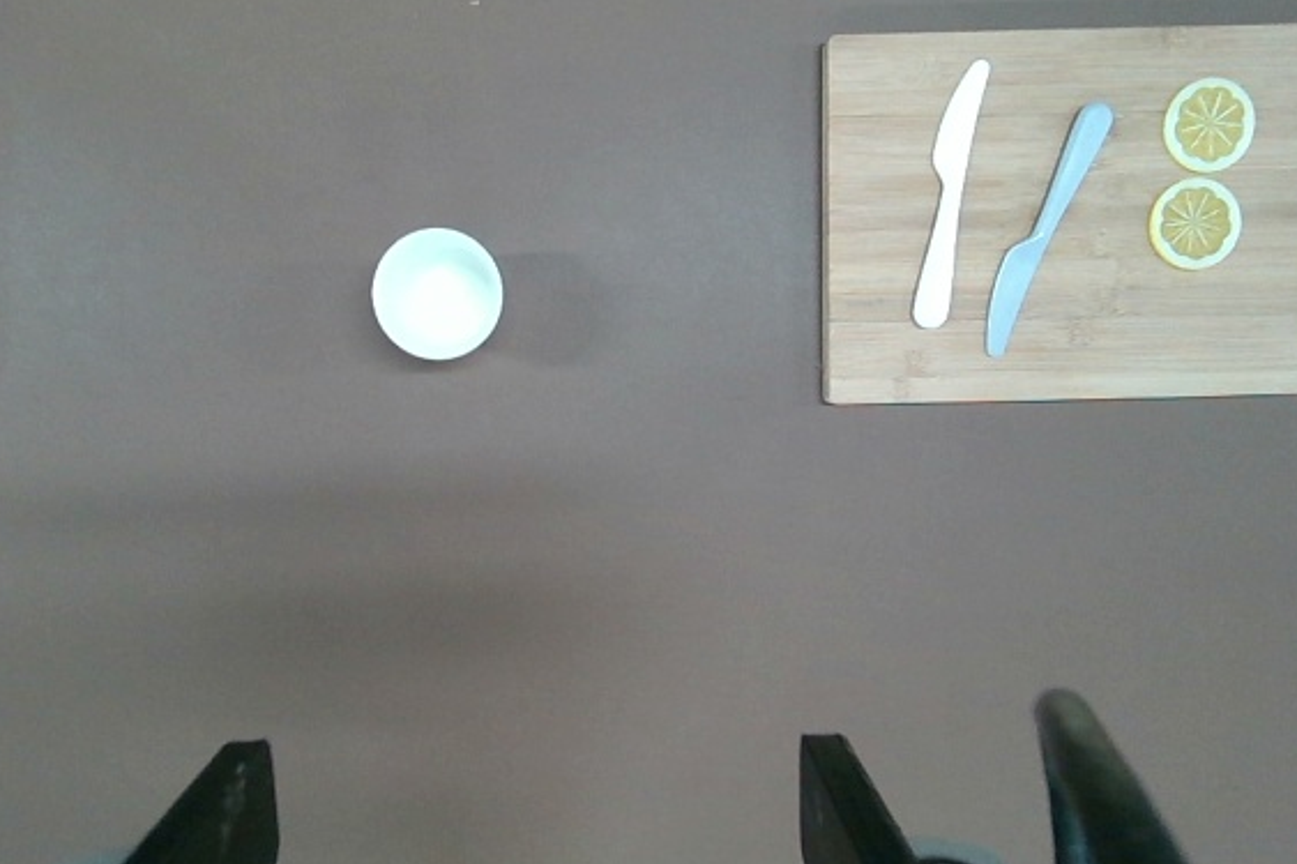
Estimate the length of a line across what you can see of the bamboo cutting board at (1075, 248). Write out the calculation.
True size ≈ 23.7 cm
Endpoints: (1072, 31), (1078, 397)
Size in the image = √((1078 − 1072)² + (397 − 31)²) = 366 px
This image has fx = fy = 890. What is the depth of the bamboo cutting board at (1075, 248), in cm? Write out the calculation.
Depth = focal length × true size ÷ size in the image = 890 × 23.7 ÷ 366 = 57.6 cm
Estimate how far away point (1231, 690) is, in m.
0.61
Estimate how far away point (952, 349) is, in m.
0.59
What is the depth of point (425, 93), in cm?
59.0
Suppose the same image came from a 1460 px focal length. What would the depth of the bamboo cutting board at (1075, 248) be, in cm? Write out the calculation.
Depth = focal length × true size ÷ size in the image = 1460 × 23.7 ÷ 366 = 94.5 cm
